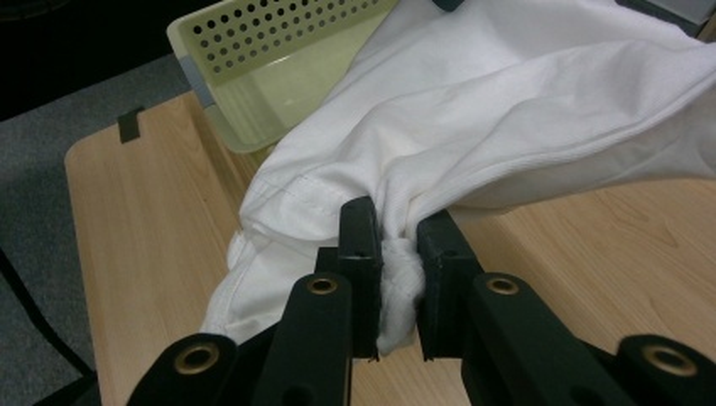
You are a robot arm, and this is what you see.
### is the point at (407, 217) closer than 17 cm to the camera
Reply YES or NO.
YES

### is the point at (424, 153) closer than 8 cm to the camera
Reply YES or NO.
NO

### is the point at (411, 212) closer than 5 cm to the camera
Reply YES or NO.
NO

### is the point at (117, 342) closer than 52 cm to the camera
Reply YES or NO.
YES

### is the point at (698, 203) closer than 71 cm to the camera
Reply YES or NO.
YES

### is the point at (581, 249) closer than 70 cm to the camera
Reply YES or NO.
YES

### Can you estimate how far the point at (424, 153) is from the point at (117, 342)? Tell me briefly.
It's about 28.7 cm.

